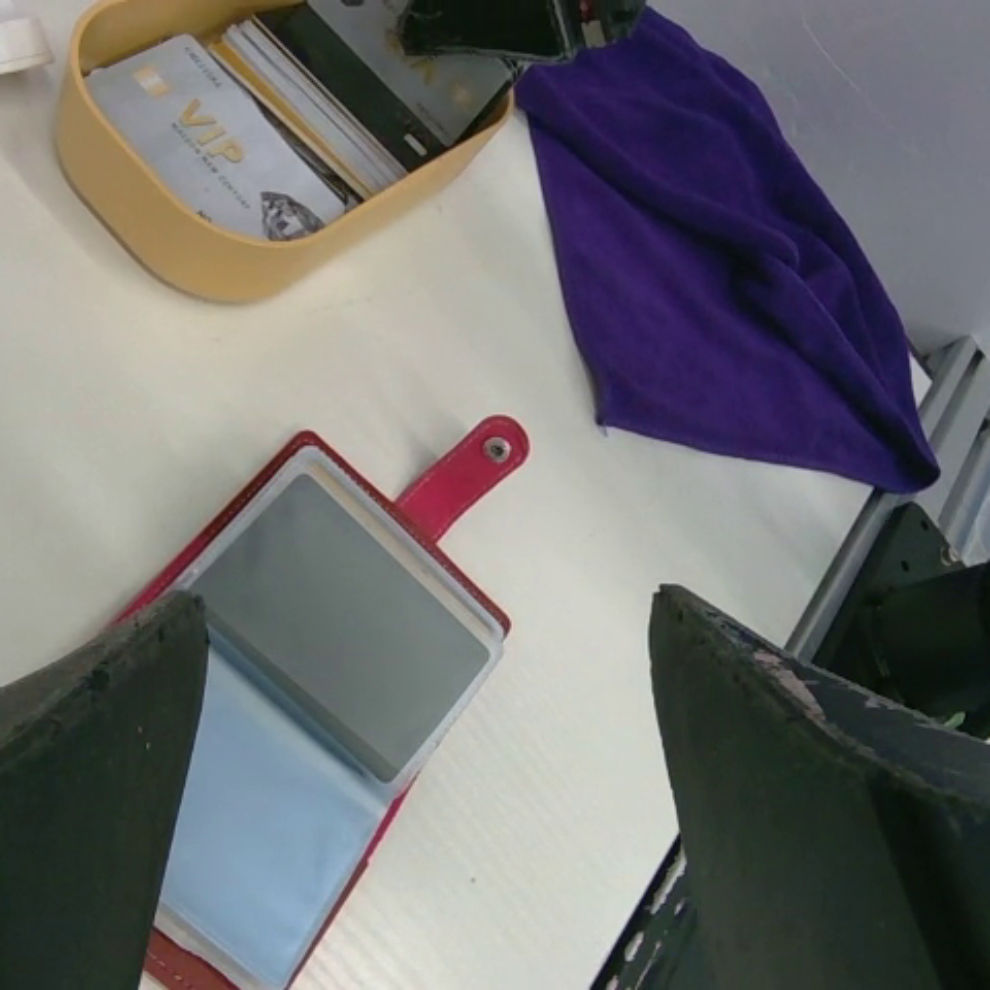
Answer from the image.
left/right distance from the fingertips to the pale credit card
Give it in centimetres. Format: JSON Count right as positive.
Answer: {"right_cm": -8.6}
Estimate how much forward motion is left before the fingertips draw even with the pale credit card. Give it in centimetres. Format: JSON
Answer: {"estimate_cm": 21.4}
